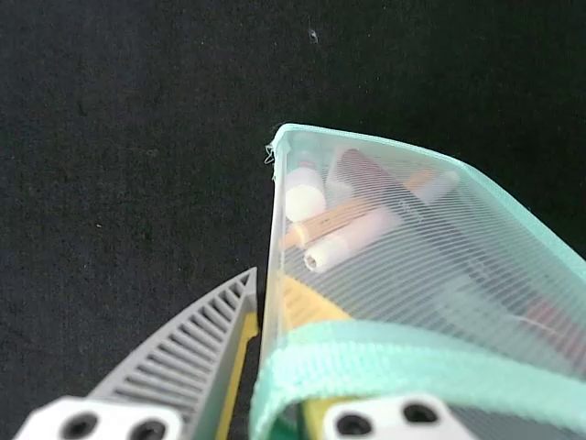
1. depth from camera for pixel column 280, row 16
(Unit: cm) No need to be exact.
21
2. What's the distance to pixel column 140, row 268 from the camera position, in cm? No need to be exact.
25
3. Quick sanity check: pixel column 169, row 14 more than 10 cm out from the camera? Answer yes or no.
Yes.
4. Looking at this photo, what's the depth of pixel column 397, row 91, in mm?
221
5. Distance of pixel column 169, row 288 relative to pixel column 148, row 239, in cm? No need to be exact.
3
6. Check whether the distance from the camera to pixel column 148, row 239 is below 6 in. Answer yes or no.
No.
